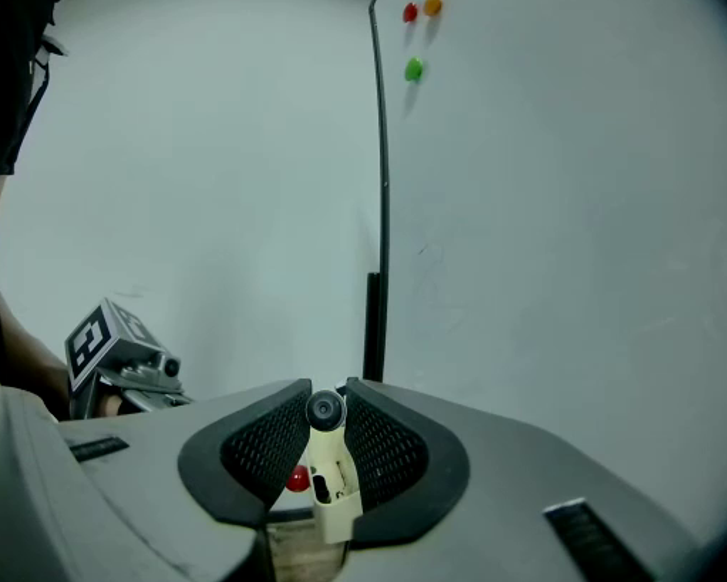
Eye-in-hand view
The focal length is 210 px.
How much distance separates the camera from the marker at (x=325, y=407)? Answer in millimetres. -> 101 millimetres
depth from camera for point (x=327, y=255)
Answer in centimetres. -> 68.8 centimetres
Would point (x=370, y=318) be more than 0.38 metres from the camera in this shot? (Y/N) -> N
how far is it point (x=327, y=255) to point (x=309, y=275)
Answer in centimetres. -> 9.0 centimetres
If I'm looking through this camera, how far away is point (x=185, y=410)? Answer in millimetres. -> 53 millimetres
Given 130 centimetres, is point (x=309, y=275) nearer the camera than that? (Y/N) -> Y
